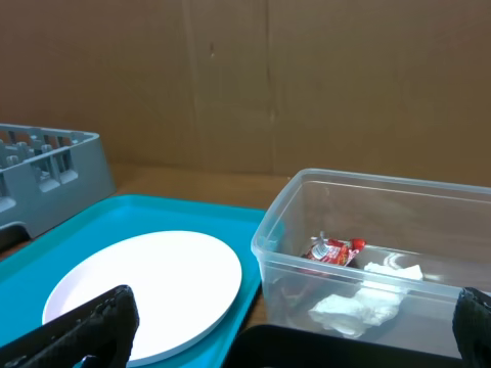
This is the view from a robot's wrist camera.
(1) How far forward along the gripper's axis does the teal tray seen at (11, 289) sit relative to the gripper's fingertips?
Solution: 20 cm
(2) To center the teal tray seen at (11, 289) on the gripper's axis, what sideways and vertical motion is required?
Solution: 31 cm to the left; 18 cm down
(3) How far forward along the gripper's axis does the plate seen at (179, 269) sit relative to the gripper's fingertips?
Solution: 23 cm
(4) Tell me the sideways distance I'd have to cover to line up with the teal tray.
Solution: 31 cm to the left
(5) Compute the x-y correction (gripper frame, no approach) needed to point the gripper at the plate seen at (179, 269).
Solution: 13 cm to the left; 18 cm down
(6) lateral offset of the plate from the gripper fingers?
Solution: 13 cm to the left
